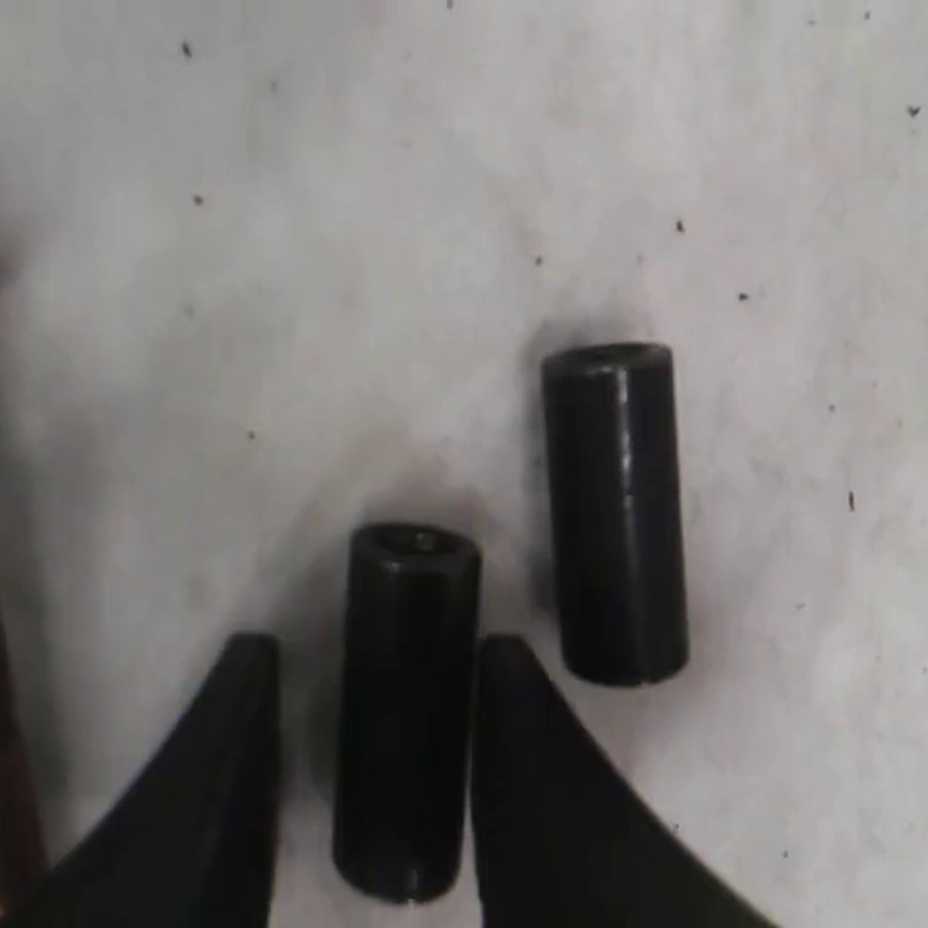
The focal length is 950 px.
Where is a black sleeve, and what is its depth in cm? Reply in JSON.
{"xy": [410, 716], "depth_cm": 10.1}
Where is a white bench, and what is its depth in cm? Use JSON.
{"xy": [323, 138], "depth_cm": 10.5}
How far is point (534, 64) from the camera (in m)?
0.109
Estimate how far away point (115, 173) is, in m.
0.100
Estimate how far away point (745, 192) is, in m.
0.120
